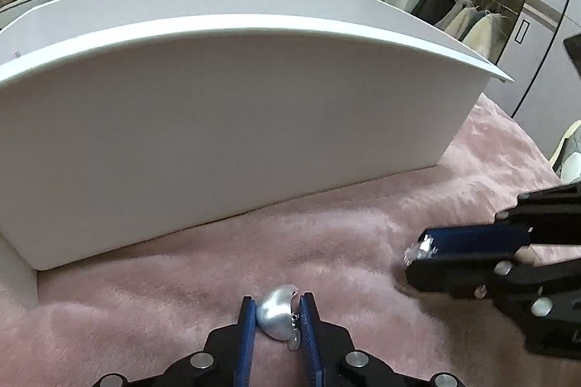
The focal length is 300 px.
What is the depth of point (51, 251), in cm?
10.2
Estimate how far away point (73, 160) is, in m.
0.076
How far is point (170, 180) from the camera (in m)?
0.106
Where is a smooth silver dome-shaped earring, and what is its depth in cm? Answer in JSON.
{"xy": [277, 316], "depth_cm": 11.3}
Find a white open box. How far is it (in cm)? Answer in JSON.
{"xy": [193, 121], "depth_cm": 8.8}
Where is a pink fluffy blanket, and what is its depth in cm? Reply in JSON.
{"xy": [173, 284], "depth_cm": 12.1}
